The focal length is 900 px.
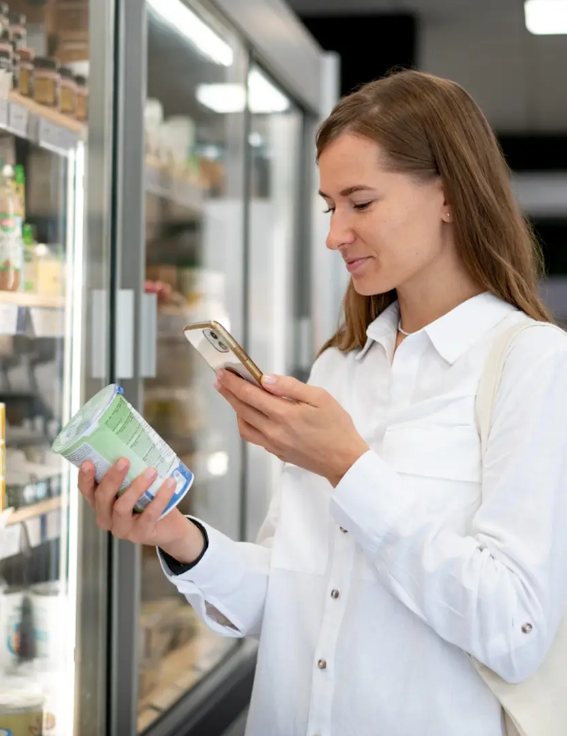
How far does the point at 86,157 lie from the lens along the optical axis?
200 centimetres

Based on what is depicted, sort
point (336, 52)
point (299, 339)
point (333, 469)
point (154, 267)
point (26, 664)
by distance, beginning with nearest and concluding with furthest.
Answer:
point (333, 469) → point (26, 664) → point (154, 267) → point (299, 339) → point (336, 52)

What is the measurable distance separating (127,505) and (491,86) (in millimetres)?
6305

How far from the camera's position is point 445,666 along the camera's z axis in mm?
1233

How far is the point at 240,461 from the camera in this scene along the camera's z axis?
312 centimetres

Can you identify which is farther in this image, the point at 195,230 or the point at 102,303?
the point at 195,230

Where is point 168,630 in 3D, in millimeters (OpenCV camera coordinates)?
(-357, 816, 2791)

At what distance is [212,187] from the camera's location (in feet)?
9.85

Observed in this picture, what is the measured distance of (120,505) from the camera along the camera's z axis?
118cm

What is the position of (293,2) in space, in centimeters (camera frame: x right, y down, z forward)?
(6, -205, 505)

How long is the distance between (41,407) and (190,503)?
3.42 feet

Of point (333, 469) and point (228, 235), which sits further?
point (228, 235)

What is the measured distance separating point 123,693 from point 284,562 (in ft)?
2.89

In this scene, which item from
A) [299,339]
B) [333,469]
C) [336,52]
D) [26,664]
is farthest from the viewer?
[336,52]

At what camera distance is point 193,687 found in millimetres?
2621

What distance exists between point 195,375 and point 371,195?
1658 millimetres

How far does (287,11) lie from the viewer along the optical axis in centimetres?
334

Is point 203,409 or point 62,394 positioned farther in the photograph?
point 203,409

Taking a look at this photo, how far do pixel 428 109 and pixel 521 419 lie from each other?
1.57ft

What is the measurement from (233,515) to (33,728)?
1.32m

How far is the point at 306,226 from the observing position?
4.05 meters

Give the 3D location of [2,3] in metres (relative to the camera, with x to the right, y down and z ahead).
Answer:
(-0.56, -0.72, 1.78)

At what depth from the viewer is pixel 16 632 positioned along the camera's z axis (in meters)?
1.94
